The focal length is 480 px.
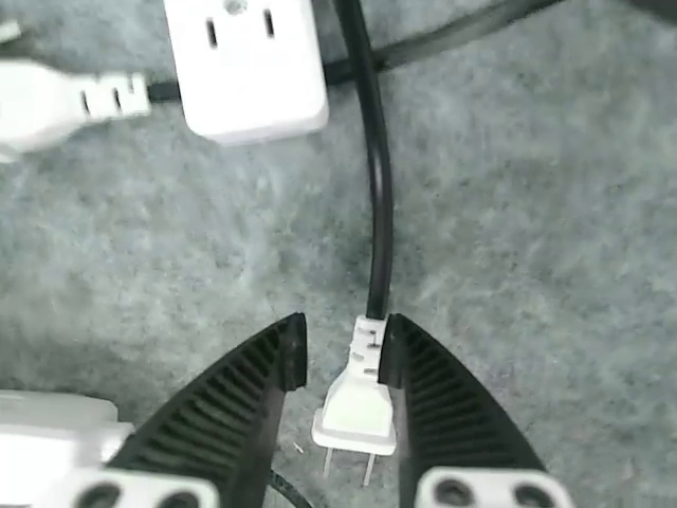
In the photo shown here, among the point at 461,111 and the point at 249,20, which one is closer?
the point at 249,20

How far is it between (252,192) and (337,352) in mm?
53

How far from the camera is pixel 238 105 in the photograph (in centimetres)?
10.2

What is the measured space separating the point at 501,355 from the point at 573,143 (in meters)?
0.06

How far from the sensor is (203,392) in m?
0.10

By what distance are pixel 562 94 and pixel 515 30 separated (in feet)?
0.07

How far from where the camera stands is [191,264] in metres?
0.13

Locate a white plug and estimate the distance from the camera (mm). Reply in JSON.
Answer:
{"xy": [359, 400], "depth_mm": 138}

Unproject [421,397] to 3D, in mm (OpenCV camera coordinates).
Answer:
(14, 29, 96)

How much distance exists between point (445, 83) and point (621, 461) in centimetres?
12.9

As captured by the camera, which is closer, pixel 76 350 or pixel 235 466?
pixel 235 466

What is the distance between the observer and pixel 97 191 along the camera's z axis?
0.13 metres

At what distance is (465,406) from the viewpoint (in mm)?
94

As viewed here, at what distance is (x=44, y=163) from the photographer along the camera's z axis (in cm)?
12.7

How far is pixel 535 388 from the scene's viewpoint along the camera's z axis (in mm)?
144

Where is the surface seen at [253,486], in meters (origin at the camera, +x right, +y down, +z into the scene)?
(-0.017, 0.042, 0.087)

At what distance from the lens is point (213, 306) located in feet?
0.45

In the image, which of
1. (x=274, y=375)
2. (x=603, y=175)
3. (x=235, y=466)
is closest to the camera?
(x=235, y=466)
